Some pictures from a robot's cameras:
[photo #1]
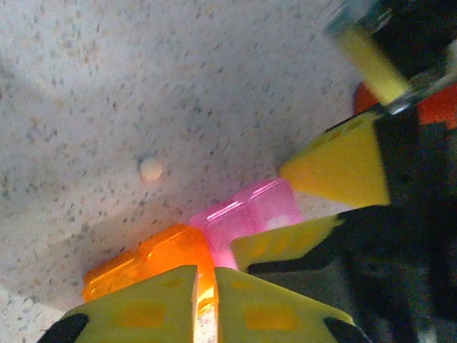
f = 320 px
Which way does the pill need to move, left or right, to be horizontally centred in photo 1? right
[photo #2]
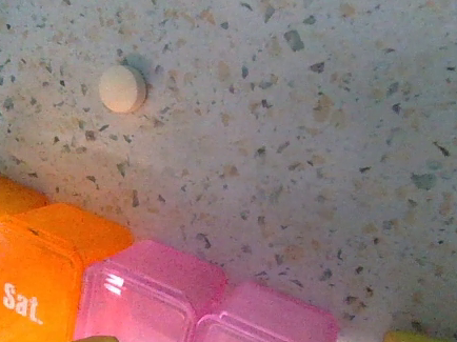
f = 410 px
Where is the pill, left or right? left
